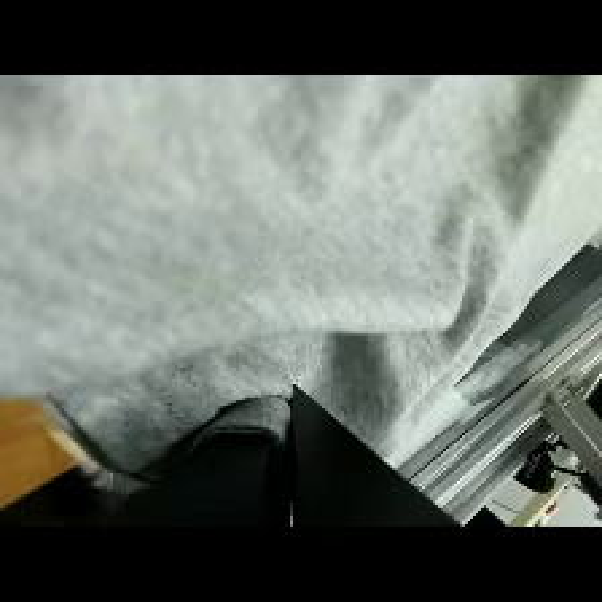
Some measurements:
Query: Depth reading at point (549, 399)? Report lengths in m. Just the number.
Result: 0.446
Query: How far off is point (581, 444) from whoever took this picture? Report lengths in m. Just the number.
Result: 0.432
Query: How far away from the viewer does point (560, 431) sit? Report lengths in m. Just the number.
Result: 0.446
